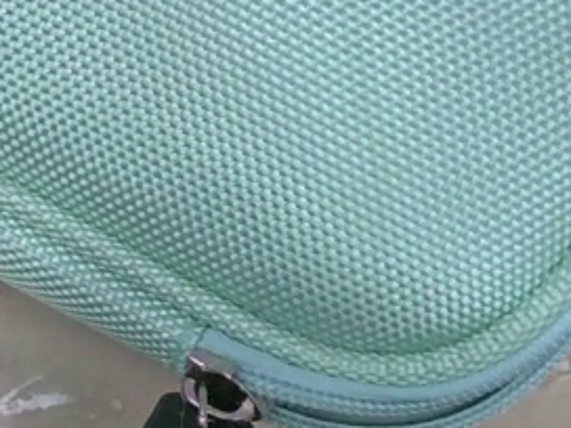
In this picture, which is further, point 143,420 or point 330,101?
point 143,420

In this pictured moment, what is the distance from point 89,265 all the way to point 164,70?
0.094 ft

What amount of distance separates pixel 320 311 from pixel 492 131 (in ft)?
0.111

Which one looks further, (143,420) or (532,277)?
(143,420)

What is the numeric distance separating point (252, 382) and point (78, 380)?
103mm

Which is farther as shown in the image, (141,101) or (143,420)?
(143,420)

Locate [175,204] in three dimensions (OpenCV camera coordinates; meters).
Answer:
(-0.015, -0.001, 0.113)

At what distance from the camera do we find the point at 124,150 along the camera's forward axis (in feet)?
0.369

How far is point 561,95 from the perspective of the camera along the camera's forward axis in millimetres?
119

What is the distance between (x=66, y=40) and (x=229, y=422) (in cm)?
5.9

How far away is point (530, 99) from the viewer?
0.118 metres

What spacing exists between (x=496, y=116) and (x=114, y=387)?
0.127 m

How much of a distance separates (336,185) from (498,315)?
30mm

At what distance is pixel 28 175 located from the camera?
11.5 centimetres

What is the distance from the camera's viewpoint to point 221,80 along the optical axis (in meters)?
0.114

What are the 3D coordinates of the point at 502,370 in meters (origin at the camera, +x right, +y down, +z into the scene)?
(0.031, 0.022, 0.119)

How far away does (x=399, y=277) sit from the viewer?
0.374ft

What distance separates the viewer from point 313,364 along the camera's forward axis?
11.5 centimetres

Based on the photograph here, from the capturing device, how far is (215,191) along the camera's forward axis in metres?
0.113

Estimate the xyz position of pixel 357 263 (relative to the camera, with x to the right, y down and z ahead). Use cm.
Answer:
(1.0, 0.7, 11.4)

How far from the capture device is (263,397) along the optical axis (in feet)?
0.383
